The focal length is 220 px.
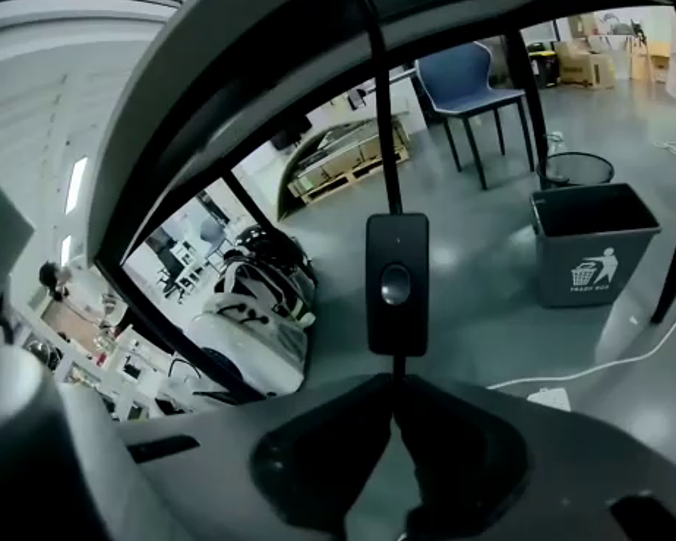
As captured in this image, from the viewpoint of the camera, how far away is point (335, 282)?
1.123 m

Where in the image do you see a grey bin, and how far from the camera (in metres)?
(591,258), 0.262 metres

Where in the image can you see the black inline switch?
[398, 284]

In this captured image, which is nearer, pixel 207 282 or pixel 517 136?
pixel 517 136

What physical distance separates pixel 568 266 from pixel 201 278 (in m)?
4.866

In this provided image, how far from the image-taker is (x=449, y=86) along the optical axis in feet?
3.010

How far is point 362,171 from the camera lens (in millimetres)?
2087

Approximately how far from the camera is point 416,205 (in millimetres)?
1198

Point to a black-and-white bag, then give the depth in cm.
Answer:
[264, 297], 84.0 cm

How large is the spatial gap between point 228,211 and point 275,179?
3.452 feet

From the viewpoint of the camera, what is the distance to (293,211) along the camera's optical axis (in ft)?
8.503

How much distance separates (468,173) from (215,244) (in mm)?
3783

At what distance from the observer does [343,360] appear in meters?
0.775

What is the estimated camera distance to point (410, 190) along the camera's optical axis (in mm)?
1366

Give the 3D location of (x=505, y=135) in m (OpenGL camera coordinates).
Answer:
(1.227, 1.072, -1.226)

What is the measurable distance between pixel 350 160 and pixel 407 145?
22.40 inches

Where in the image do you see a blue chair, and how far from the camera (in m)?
(468, 82), 0.874 m

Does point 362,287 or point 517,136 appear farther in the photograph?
point 517,136

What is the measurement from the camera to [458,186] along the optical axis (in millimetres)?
1095

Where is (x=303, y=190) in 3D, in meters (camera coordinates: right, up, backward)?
(-0.392, 0.858, -2.388)

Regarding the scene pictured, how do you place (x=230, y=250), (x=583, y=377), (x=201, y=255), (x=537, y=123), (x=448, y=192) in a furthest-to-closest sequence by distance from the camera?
(x=201, y=255) → (x=448, y=192) → (x=230, y=250) → (x=537, y=123) → (x=583, y=377)
